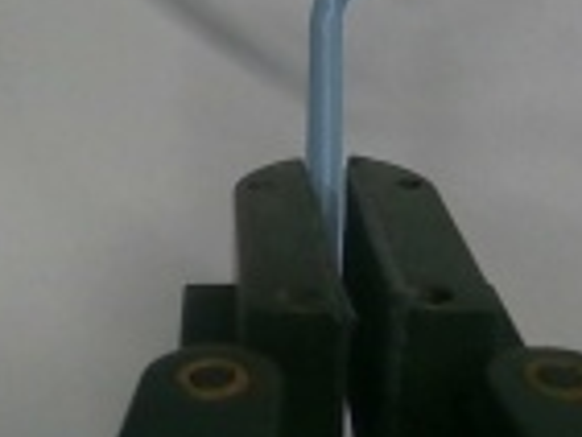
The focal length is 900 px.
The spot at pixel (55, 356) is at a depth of 13.1 cm.
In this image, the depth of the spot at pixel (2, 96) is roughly 14.4 cm.
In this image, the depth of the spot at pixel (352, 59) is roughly 14.9 cm.
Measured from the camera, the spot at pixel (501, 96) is 14.8 cm away.
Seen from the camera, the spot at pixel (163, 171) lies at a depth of 14.1 cm.
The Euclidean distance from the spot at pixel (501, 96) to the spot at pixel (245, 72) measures 4.2 cm.
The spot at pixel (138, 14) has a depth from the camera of 15.0 cm.
